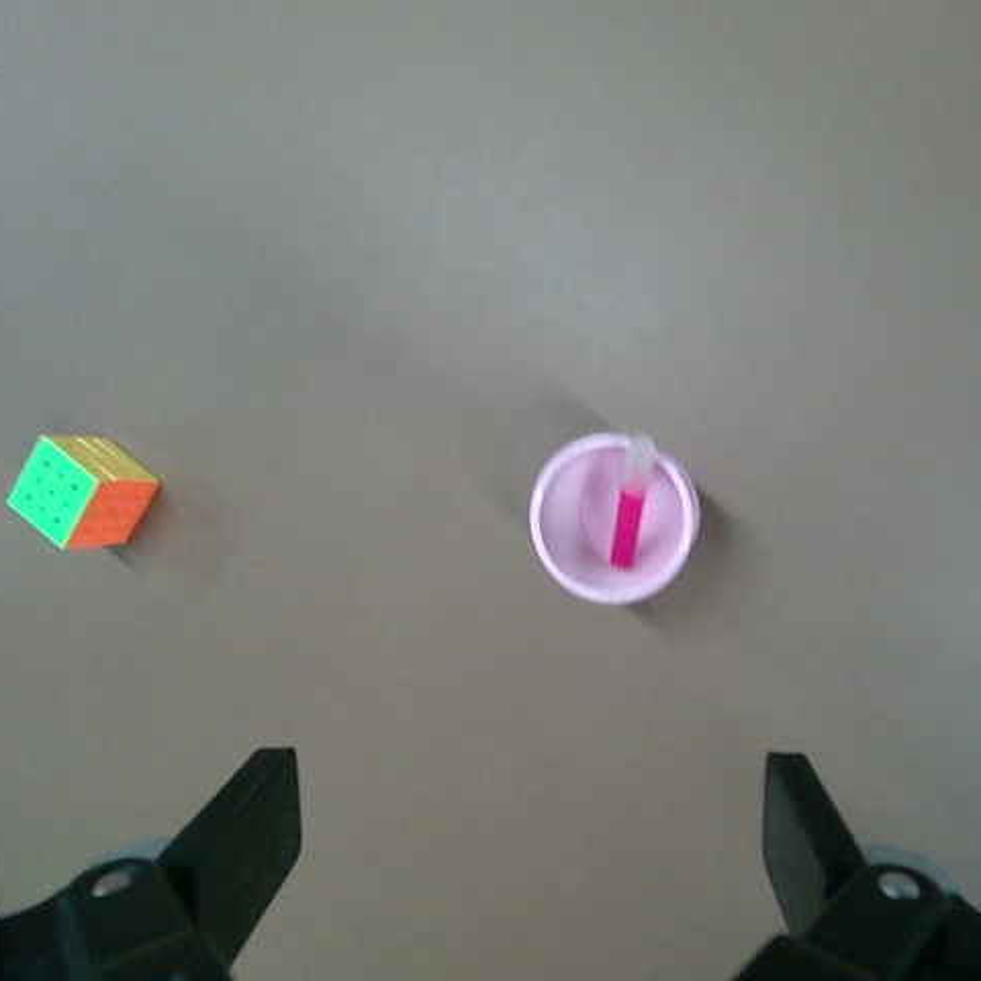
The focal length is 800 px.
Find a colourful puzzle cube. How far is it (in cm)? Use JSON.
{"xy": [82, 491], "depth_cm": 55.5}
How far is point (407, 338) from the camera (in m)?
0.561
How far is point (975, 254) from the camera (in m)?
0.476
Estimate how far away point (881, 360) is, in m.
0.490
